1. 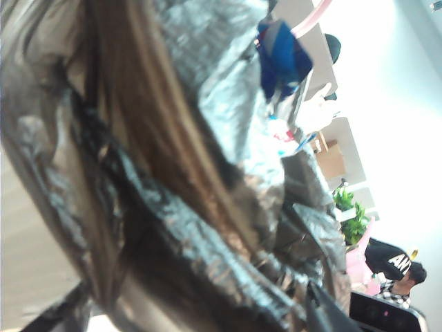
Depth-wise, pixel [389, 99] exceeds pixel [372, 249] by 2.580 meters.
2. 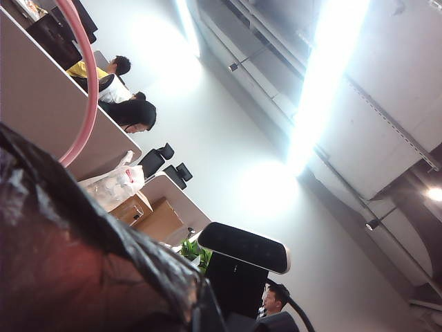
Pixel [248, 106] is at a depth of 5.255 meters.
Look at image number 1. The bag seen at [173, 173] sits 0.099 meters from the camera.
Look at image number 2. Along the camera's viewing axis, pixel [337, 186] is 4.470 meters out.
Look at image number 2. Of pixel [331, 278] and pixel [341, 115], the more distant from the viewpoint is pixel [331, 278].
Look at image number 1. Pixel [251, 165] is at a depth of 0.111 meters.
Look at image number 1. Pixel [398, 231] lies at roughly 4.084 meters from the camera.
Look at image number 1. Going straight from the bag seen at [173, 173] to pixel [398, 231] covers 4.648 meters.
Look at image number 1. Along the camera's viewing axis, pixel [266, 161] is 0.118 meters out.
